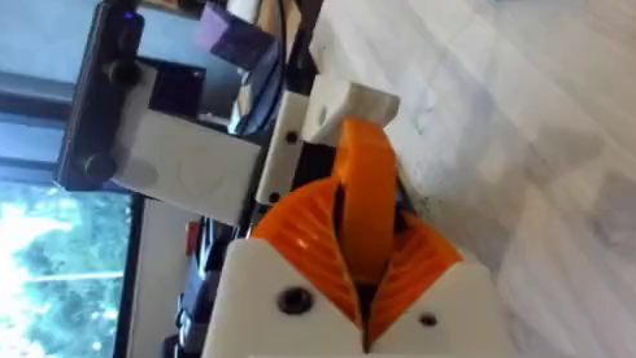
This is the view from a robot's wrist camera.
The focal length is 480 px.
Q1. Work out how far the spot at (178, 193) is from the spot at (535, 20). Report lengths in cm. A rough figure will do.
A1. about 30cm

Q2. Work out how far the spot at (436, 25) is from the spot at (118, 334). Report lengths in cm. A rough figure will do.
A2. about 275cm

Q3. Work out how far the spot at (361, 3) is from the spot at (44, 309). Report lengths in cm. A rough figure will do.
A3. about 280cm

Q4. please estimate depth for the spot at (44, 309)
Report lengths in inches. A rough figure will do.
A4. about 110in

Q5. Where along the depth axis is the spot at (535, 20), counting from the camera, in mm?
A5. about 357mm

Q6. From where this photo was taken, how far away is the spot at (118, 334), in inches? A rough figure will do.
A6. about 108in

